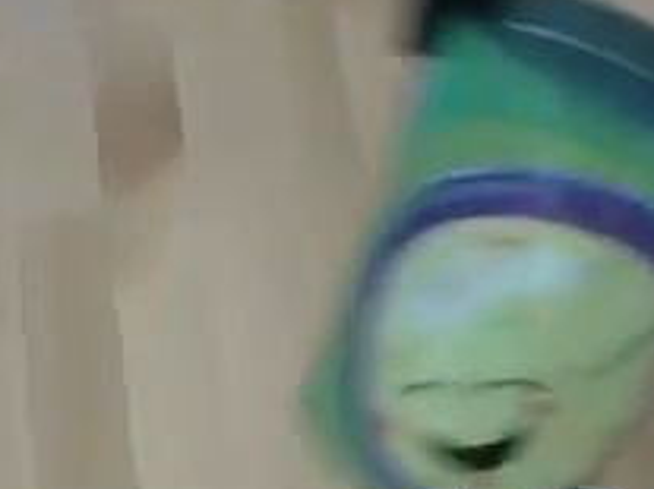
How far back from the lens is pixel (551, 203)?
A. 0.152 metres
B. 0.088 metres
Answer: A
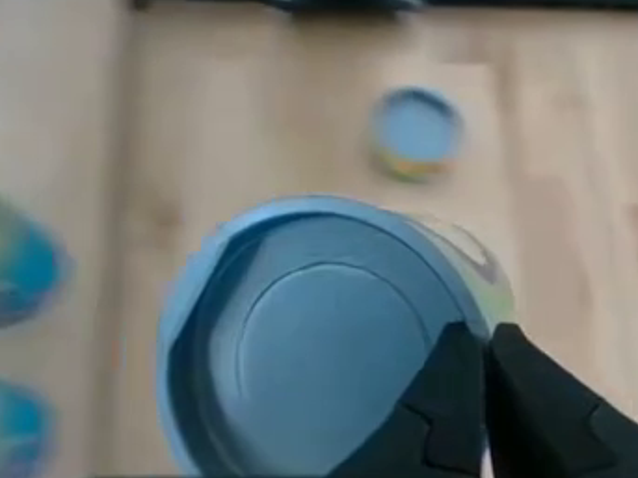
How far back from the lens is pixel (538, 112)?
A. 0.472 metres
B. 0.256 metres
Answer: A
